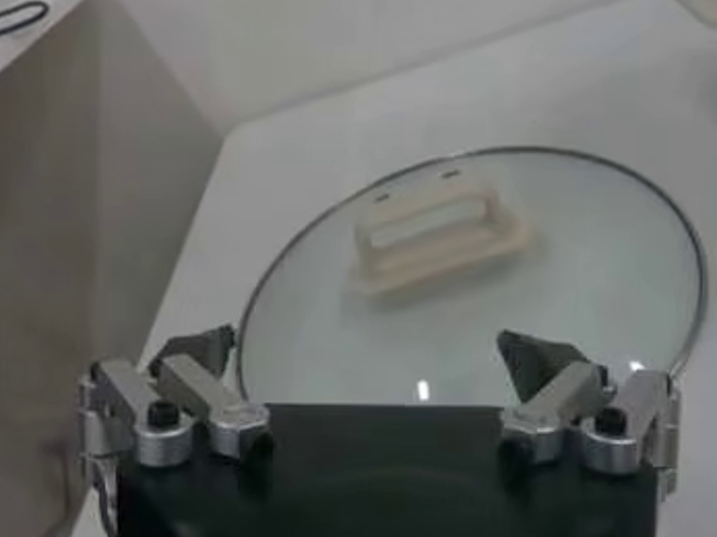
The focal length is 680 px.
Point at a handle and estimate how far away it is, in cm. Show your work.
Pixel: (437, 228)
Edge pixels: (358, 251), (504, 205)
Size in the image = √((504 − 358)² + (251 − 205)²) = 153 px
Actual size ≈ 8.8 cm
Depth = focal length × actual size ÷ size in the image = 680 × 8.8 ÷ 153 = 39.1 cm
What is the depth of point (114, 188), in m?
0.800
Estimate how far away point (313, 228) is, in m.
0.513
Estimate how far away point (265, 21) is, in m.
0.692
